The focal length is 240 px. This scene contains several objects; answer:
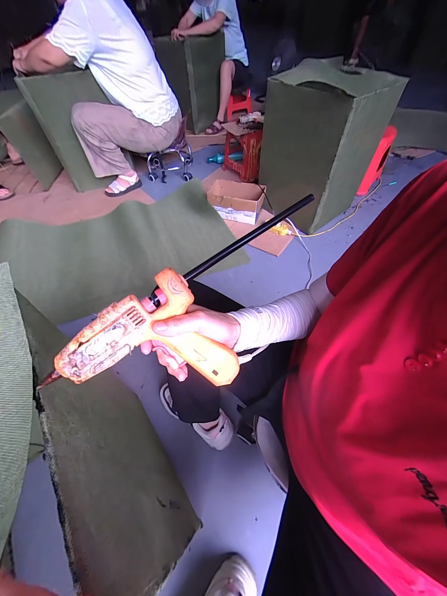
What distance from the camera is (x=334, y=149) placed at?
3.123 feet

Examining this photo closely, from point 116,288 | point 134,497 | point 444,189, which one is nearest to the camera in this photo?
point 444,189

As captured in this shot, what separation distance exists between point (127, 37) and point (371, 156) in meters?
1.262

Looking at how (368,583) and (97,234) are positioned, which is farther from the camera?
(97,234)

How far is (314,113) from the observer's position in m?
0.918

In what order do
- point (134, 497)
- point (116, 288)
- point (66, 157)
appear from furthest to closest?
point (66, 157)
point (116, 288)
point (134, 497)

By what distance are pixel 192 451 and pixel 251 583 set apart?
284mm

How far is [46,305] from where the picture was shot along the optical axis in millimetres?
994

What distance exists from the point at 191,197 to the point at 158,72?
0.621 metres

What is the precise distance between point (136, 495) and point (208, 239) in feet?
3.496

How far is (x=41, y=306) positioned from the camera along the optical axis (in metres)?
0.986

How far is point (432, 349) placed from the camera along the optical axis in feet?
0.681

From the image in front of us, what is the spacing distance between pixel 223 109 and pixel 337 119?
166.2 cm

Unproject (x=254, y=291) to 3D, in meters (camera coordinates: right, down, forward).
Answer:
(0.137, -0.028, 1.026)

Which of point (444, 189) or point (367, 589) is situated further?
point (367, 589)

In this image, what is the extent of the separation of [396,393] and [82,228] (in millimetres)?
1415

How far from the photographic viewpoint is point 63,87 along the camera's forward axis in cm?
114.0

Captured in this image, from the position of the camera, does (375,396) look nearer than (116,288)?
Yes

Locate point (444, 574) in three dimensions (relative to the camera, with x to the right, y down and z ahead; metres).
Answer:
(0.168, 0.209, 0.178)

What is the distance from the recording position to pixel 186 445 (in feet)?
2.223

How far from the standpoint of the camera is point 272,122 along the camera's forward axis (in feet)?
3.374

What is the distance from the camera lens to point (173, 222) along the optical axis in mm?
1286

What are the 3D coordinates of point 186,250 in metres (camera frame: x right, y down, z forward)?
(-0.188, -0.240, 1.194)
